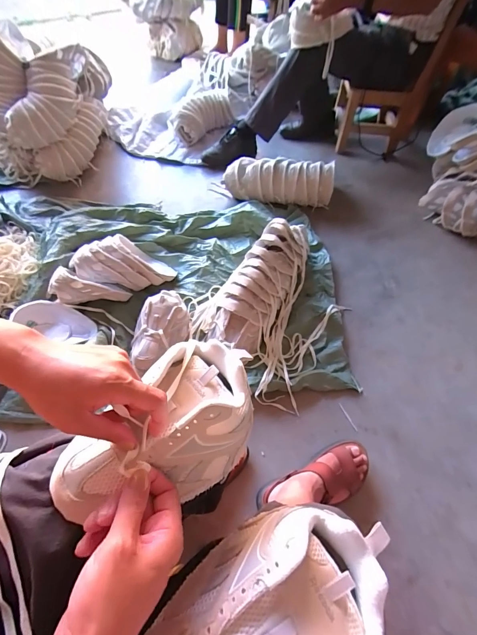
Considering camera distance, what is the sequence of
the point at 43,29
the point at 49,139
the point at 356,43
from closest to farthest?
the point at 356,43, the point at 49,139, the point at 43,29

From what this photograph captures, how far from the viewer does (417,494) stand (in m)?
0.755

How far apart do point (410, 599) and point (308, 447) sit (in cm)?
33.9

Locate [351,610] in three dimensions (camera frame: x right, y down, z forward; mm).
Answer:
(94, 243, 267)

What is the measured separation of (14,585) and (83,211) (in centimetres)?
110.5

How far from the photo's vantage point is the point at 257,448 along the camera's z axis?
794mm

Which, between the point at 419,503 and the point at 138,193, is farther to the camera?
the point at 138,193

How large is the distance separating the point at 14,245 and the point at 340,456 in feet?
3.734

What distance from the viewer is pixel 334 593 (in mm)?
263

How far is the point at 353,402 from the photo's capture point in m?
0.858

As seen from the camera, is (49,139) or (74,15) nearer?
(49,139)

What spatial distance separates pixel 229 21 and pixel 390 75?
0.920 metres

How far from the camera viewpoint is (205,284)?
1.023 m

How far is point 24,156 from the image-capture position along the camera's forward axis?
1.195 meters

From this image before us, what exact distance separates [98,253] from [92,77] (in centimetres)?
86.8

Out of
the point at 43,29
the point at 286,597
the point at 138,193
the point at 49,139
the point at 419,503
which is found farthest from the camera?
the point at 43,29

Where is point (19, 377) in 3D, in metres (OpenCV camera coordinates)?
(-0.190, 0.052, 0.279)

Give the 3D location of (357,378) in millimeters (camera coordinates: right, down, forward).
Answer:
(334, 170, 902)

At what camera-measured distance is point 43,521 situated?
307mm

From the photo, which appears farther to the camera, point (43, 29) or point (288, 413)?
point (43, 29)

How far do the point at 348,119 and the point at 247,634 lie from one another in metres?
1.596

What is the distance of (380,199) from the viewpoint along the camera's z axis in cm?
129.1

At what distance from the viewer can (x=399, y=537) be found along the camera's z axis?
0.713m
